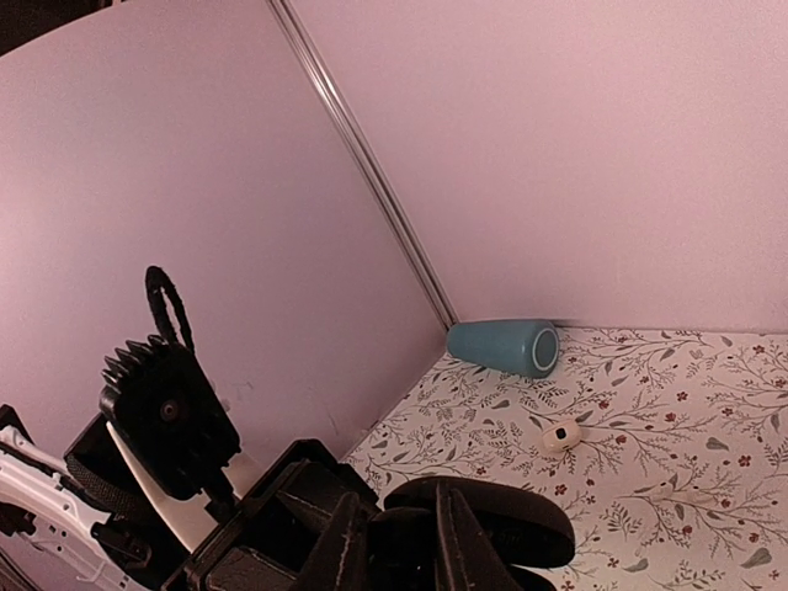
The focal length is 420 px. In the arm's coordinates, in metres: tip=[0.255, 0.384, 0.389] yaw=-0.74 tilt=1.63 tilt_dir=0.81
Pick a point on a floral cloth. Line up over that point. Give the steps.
Floral cloth: at (669, 491)
Going straight down, the gripper lands: below the image
Gap right in the image ≈ 0.149 m
Gap up in the image ≈ 0.193 m
Image right, in the arm's axes = (cos(yaw), sin(yaw)) = (cos(-0.74), sin(-0.74)) = (0.738, -0.674)
Image up, in the arm's axes = (-sin(yaw), cos(yaw)) = (0.674, 0.738)
Move = gap right × image right + gap up × image up = 0.149 × (0.738, -0.674) + 0.193 × (0.674, 0.738) = (0.240, 0.042) m
Target = tip + move = (0.255, 0.384) + (0.240, 0.042) = (0.495, 0.426) m
Distance to move = √(0.240² + 0.042²) = 0.244 m
Lined up to begin with (within 0.02 m)? 0.244 ≥ 0.02, so no
